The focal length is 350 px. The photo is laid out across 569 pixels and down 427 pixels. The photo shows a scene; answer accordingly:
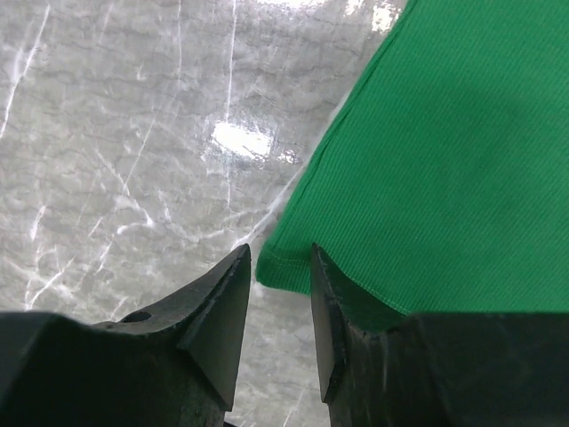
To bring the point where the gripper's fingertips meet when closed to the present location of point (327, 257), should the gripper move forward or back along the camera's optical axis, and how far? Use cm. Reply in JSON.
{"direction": "back", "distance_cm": 2.0}

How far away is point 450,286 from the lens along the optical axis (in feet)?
0.476

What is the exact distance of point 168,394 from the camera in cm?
6.2

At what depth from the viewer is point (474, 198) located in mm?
133

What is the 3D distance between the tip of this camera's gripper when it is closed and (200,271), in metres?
0.052

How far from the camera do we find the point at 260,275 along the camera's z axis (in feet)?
0.545

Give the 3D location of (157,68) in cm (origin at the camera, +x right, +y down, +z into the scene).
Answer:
(-5.7, -6.1, 14.7)

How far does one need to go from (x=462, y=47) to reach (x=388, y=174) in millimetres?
50

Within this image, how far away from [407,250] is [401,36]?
0.081 m

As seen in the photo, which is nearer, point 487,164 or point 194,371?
point 194,371

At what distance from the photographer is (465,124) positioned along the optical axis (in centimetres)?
12.6

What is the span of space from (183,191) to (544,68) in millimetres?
149

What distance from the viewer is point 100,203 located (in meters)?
0.179

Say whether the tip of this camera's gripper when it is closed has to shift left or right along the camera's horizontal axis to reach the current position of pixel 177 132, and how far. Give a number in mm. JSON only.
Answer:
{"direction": "left", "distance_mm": 45}

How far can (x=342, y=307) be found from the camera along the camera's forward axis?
83 millimetres

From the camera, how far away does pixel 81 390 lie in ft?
0.132

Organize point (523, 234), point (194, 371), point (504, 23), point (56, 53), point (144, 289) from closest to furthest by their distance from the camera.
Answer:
point (194, 371)
point (504, 23)
point (523, 234)
point (56, 53)
point (144, 289)

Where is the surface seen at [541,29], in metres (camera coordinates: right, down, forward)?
(0.081, -0.059, 0.111)

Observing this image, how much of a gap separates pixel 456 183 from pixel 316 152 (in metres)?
0.055

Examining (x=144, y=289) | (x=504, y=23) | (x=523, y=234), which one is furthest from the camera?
(x=144, y=289)

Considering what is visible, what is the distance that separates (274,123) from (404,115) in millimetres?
51

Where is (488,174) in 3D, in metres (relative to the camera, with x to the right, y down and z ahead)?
(0.074, -0.014, 0.130)

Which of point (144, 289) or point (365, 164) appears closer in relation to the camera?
point (365, 164)

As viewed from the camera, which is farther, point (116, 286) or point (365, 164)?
point (116, 286)

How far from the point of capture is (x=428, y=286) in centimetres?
14.7

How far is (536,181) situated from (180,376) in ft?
0.438

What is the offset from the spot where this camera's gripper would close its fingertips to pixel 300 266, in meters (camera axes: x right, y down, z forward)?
(0.009, 0.006, 0.009)
